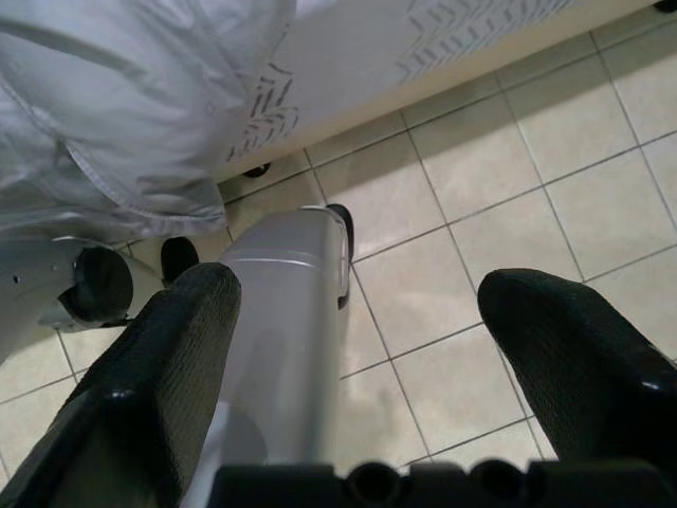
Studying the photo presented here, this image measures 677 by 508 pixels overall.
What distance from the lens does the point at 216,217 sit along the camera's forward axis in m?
0.450

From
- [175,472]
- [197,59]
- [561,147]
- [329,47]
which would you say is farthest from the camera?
[561,147]

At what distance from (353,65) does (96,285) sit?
1.051 ft

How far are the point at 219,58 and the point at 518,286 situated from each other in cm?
27.4

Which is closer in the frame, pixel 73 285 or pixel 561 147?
pixel 73 285

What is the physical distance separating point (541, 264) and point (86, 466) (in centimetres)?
72.4

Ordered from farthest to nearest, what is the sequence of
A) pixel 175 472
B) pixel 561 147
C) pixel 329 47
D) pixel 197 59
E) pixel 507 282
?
pixel 561 147 → pixel 329 47 → pixel 197 59 → pixel 507 282 → pixel 175 472

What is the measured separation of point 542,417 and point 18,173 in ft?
1.331

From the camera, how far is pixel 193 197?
38.6 centimetres

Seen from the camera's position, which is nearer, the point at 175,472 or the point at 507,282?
the point at 175,472

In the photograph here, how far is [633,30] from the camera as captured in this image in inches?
26.68

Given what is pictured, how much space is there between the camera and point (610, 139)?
691mm

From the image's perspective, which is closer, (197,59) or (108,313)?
(197,59)

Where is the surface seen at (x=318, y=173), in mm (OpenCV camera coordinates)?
(-34, -123, 685)

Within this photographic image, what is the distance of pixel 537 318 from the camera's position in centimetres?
8.2

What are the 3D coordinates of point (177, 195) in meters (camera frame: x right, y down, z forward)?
(-0.139, -0.047, 0.365)

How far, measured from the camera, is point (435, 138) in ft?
2.257

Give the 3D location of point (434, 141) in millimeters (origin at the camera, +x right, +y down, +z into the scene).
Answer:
(151, -175, 688)

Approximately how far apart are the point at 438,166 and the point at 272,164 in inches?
10.49

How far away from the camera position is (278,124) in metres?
0.463

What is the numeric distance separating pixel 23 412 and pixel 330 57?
718 millimetres

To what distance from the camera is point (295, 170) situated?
684mm

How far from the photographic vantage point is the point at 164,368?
0.205 ft
